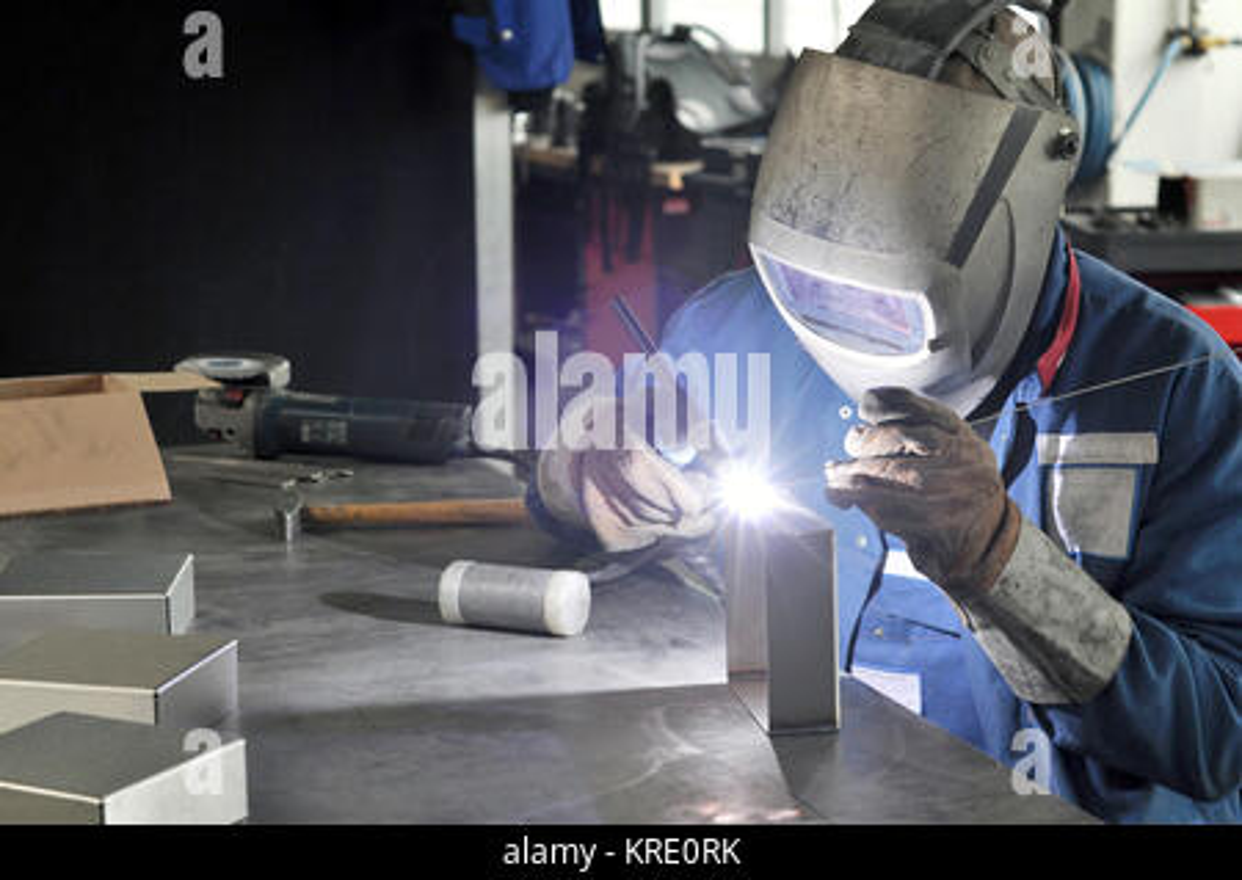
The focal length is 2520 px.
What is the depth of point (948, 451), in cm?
163.3
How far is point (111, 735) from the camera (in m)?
1.491
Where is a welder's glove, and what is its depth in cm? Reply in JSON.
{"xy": [928, 489], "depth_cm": 163.1}
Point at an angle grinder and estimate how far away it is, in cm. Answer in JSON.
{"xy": [321, 417], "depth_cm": 243.0}
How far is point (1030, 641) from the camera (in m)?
1.685
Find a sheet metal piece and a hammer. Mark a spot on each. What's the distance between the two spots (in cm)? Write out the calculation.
Sheet metal piece: at (785, 630), depth ≈ 160.8 cm
Hammer: at (398, 514), depth ≈ 214.1 cm
Offset in the image plane ≈ 29.9 cm
Depth offset = 214.1 - 160.8 = 53.3 cm
Total distance = √(offset in the image plane² + depth offset²) = √(29.9² + 53.3²) = 61.1 cm
